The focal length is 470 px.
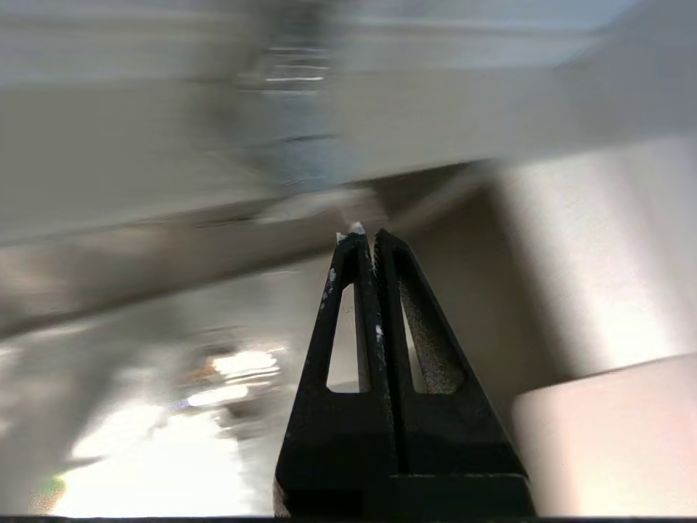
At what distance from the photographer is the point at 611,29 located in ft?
1.606

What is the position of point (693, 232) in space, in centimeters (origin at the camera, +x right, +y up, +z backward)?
(34.2, 2.9, -47.9)

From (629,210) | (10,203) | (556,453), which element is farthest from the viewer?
(629,210)

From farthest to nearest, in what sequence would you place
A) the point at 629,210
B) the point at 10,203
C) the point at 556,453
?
the point at 629,210
the point at 556,453
the point at 10,203

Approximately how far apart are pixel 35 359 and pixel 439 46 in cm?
44.8

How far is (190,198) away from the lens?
317 millimetres

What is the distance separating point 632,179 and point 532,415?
277 millimetres

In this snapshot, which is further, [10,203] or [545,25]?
[545,25]

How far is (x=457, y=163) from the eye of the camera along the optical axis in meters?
0.474

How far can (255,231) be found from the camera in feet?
1.342

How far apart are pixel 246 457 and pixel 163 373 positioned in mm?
122

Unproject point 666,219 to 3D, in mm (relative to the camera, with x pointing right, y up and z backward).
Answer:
(326, 43, -494)

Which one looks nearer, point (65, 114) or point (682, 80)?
point (65, 114)

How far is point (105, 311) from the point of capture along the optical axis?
429 millimetres

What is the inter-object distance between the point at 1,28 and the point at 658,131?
0.547 metres

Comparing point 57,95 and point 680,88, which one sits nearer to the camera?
point 57,95

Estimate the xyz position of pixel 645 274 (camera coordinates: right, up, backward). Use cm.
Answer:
(32.0, -1.4, -51.9)

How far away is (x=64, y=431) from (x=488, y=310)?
41.2cm

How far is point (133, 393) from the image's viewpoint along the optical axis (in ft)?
1.438

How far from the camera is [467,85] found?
1.610 feet

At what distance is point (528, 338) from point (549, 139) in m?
0.237

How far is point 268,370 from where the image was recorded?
1.702 ft

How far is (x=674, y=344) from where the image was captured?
515 mm
